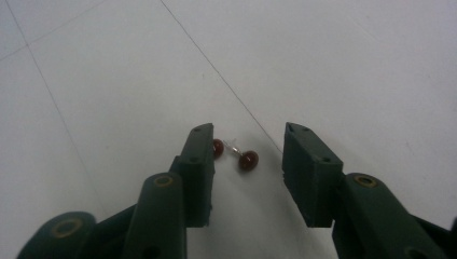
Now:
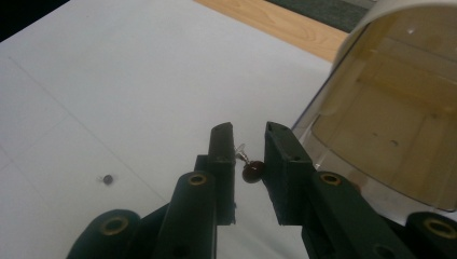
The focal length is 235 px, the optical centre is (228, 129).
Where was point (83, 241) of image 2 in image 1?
on the gripper
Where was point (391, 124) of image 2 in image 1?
out of view
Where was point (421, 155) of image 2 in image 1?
out of view
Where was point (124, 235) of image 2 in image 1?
on the gripper
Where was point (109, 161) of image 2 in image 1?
[215, 96]
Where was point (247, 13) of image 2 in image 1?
out of view
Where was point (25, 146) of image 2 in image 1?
[54, 23]
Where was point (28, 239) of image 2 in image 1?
[34, 217]
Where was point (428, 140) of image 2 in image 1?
out of view
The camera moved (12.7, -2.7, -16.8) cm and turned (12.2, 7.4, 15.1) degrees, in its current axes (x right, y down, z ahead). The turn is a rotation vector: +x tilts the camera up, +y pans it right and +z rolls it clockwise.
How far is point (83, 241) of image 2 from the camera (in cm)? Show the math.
Match in image 1: it moves with the camera, so can't triangulate
Depth ≈ 5.2 cm
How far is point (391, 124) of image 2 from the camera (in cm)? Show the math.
Match in image 1: out of view, so can't triangulate
Depth ≈ 27.8 cm
